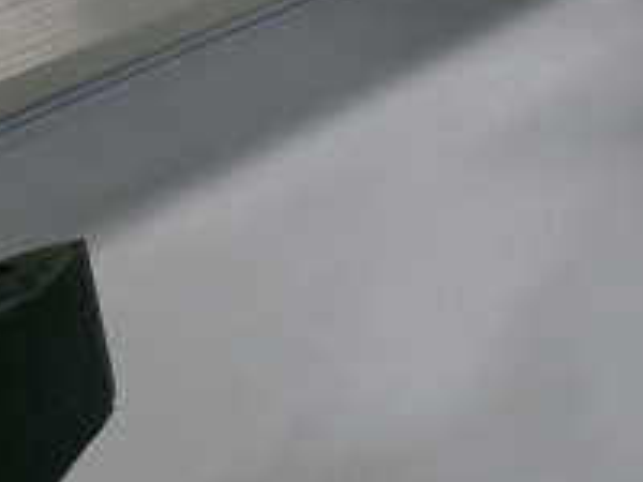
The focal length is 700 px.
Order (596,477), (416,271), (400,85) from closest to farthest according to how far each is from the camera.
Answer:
(596,477) < (416,271) < (400,85)

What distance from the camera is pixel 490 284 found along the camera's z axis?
0.16 m

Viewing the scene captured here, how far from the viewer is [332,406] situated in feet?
0.46

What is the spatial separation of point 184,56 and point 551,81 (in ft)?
0.35

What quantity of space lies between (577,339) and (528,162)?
5.5 cm

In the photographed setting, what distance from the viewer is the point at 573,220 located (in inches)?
6.78

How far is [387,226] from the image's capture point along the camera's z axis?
0.17 metres

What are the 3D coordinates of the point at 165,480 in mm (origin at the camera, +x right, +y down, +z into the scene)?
(-29, 45, 131)

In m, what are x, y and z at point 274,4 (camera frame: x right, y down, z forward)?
(-0.013, -0.071, 0.217)

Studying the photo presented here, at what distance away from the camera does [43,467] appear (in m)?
0.08

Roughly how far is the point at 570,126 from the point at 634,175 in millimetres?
23

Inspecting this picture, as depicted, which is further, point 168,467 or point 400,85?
point 400,85

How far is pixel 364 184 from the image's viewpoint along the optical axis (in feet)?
0.59

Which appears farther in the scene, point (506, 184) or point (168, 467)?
point (506, 184)

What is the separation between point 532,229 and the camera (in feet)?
0.56

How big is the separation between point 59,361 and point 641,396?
0.12m

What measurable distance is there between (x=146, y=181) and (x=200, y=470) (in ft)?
0.25

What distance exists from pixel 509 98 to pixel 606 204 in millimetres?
45

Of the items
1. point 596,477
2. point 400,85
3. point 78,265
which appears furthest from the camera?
point 400,85

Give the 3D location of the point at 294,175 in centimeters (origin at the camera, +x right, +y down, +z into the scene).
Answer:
(-0.6, -1.6, 18.0)

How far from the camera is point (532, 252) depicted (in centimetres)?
16.6

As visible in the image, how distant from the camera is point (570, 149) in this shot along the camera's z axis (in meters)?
0.19
